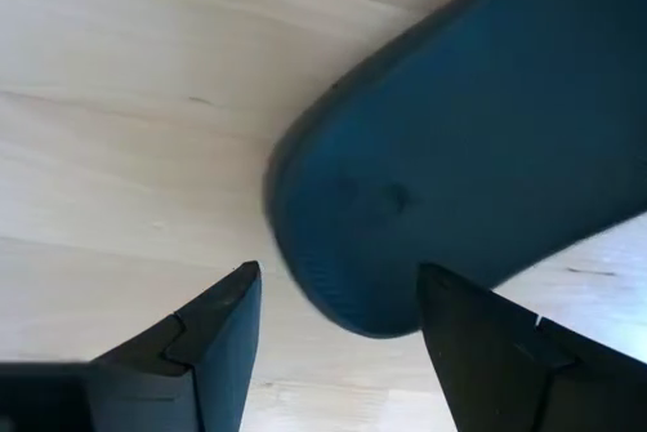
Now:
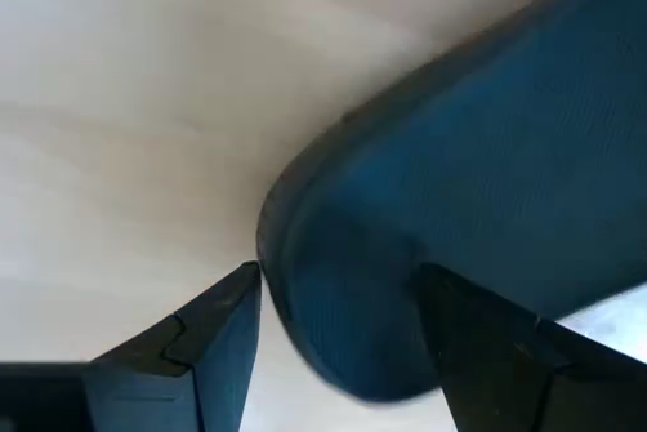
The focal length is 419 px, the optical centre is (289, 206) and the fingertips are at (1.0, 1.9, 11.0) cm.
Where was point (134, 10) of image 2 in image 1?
[140, 8]
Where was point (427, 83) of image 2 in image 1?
[400, 49]
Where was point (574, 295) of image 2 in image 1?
[568, 230]
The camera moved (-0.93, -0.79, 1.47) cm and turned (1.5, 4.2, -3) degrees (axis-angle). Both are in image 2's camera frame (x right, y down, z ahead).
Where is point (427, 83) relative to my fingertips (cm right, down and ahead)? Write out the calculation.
Same point in image 1: (400, 49)
Lens distortion: small
Without the rotation = (400, 49) rotated by (-1.5, -4.2, 3) degrees = (374, 69)
Parallax in x = 374 - 427 = -53 px
Pixels from centre = 374 - 289 = 85 px
Depth = (focal length · move right - pixels from centre · move ahead) / parallax = (419 · (-0.93) - 85 · 1.47) / (-53) = (-389.67 - 124.95) / (-53) = -514.62 / (-53) = 9.7 cm
Right of the camera = (x - centre x) · depth / focal length = (427 - 289) · 9.7 / 419 = 3.2 cm
Down from the camera = (y - centre y) · depth / focal length = (83 - 206) · 9.7 / 419 = -2.8 cm
Offset = (right, down, depth) - fingertips = (3.2, -2.8, 9.7) - (1.0, 1.9, 11.0) = (2.2, -4.7, -1.3) cm
Would closing now pinch that exact spot? no
